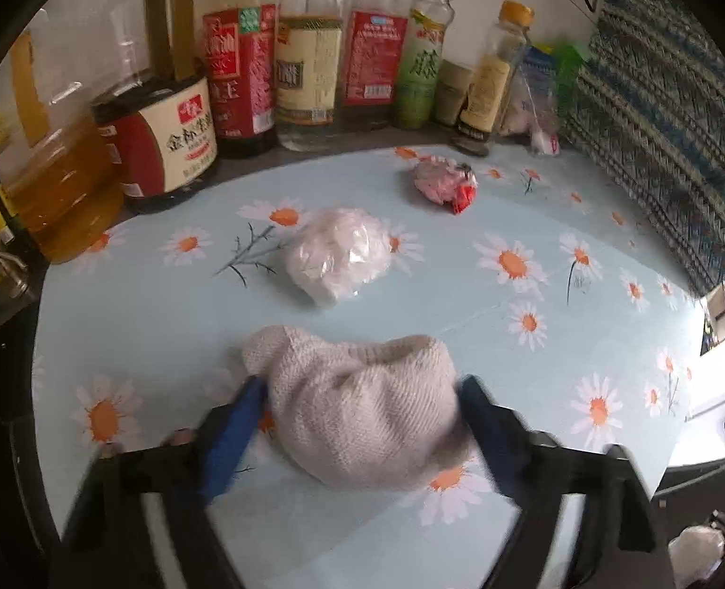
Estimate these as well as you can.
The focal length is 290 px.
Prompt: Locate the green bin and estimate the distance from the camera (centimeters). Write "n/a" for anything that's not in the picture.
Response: n/a

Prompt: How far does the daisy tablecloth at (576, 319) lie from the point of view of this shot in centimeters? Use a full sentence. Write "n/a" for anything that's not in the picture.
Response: Relative to the camera, the daisy tablecloth at (576, 319) sits at a depth of 18.7 centimeters.

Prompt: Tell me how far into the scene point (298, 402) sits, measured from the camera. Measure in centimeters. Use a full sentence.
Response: Seen from the camera, point (298, 402) lies at a depth of 9.2 centimeters.

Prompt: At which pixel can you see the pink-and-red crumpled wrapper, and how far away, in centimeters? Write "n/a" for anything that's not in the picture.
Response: (444, 182), 20.2 centimeters

